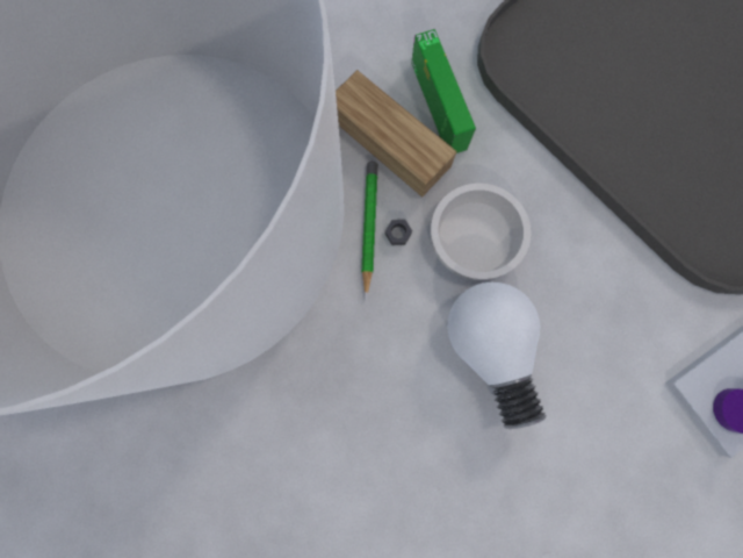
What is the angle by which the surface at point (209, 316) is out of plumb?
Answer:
1°
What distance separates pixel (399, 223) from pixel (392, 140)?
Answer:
0.06 m
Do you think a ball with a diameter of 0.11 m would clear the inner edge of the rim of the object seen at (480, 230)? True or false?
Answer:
false
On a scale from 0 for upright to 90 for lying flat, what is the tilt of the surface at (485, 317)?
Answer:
67°
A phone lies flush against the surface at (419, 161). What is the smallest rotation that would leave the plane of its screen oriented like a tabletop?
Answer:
0°
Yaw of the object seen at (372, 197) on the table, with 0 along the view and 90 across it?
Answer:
7°
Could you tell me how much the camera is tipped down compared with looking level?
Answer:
79°
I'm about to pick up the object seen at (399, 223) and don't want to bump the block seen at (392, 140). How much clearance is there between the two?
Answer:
0.02 m
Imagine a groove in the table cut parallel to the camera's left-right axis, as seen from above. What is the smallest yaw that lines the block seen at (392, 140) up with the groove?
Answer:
43°
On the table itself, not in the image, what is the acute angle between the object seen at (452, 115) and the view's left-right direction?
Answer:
71°
